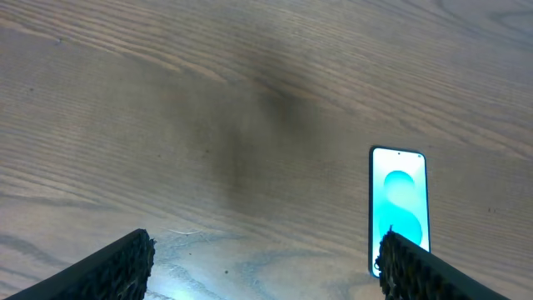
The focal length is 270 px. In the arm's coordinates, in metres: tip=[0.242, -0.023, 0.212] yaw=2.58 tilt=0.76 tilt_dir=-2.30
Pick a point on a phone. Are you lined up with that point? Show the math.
Phone: pixel (398, 205)
Spot straight below the gripper: (236, 235)
Error right in the image ≈ 0.201 m
Error up in the image ≈ 0.037 m
Image right, in the arm's axes = (cos(yaw), sin(yaw)) = (cos(2.58), sin(2.58)) = (-0.846, 0.533)
Image up, in the arm's axes = (-sin(yaw), cos(yaw)) = (-0.533, -0.846)
Move = error right * image right + error up * image up = 0.201 * (-0.846, 0.533) + 0.037 * (-0.533, -0.846) = (-0.190, 0.076) m
New position = tip + move = (0.242, -0.023) + (-0.190, 0.076) = (0.052, 0.053) m
Distance to move = sqrt((-0.190)^2 + 0.076^2) = 0.205 m
Lined up (within 0.02 m)? 0.205 >= 0.02, so no
